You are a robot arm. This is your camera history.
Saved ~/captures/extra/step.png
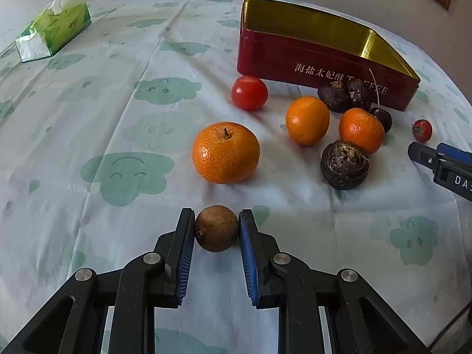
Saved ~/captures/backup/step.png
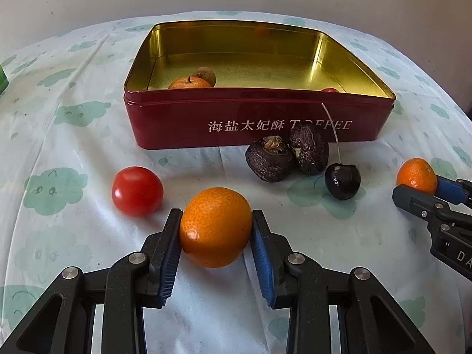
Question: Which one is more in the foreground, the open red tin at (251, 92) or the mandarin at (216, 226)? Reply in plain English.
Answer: From the camera's viewpoint, the closer of the open red tin at (251, 92) and the mandarin at (216, 226) is the mandarin.

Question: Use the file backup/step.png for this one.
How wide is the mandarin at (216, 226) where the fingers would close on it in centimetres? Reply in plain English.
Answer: The mandarin at (216, 226) is roughly 3.3 cm across.

